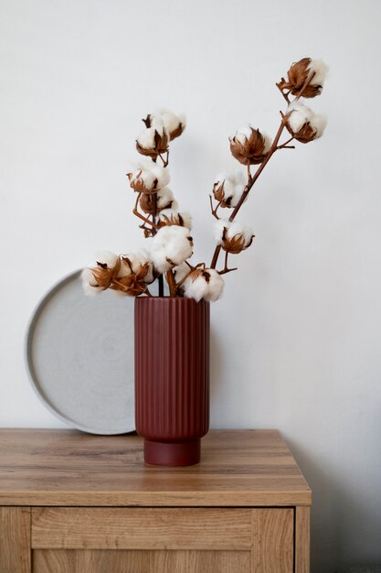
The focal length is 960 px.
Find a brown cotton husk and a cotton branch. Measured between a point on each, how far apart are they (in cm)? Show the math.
Brown cotton husk: at (299, 80), depth ≈ 131.2 cm
Cotton branch: at (261, 165), depth ≈ 134.0 cm
Offset across the image ≈ 12.3 cm
Depth offset = 134.0 − 131.2 = 2.8 cm
Distance = √(offset across the image² + depth offset²) = √(12.3² + 2.8²) = 12.6 cm
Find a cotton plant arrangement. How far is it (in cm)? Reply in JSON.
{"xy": [221, 199], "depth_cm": 135.2}
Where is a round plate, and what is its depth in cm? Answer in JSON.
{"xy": [84, 357], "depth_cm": 149.5}
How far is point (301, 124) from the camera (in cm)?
129.9
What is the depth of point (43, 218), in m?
1.53
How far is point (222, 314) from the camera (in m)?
1.53
